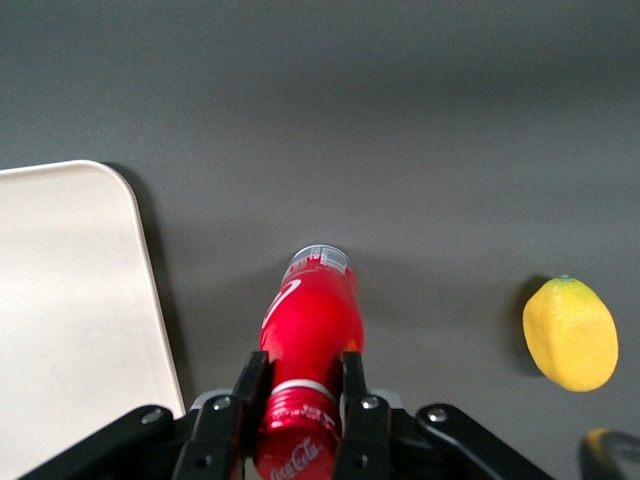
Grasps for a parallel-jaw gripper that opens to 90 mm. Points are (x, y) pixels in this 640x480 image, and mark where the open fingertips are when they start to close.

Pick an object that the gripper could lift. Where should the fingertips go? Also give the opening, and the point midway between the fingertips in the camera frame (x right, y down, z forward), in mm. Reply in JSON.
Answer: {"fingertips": [[540, 381], [573, 268]], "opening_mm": 89, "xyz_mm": [172, 63, 282]}

